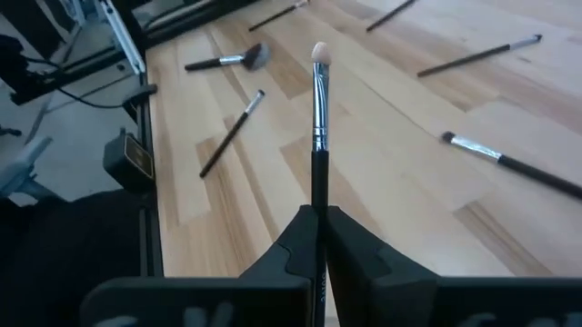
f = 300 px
Coming at the slim makeup brush at (x=552, y=181) from the side opposite the silver ferrule at (x=459, y=141): is that the right or left in the camera image?
Answer:
right
Gust hitting the slim makeup brush at (x=552, y=181) on its outward-facing side: would it move right or left in the photo?
Answer:
left
Which direction should the thin brush at (x=534, y=40) be pushed, away from the camera or toward the camera, so it ends up the same distance from the lens as the slim makeup brush at (x=552, y=181)?
Answer:
toward the camera
If two balls were rolled at equal speed straight from the camera, one to the thin brush at (x=534, y=40) and one to the slim makeup brush at (x=552, y=181), which object would be hit later, the slim makeup brush at (x=552, y=181) or the thin brush at (x=534, y=40)?
Answer:
the thin brush
Does a leftward nudge carry the thin brush at (x=534, y=40) toward the centre or away from the centre of the image?
Answer:
toward the centre
Treating the image as a 2D array with row 0 at the bottom, is the thin brush at (x=534, y=40) in a lower-numbered row than the silver ferrule at (x=459, y=141)?
Answer:
no
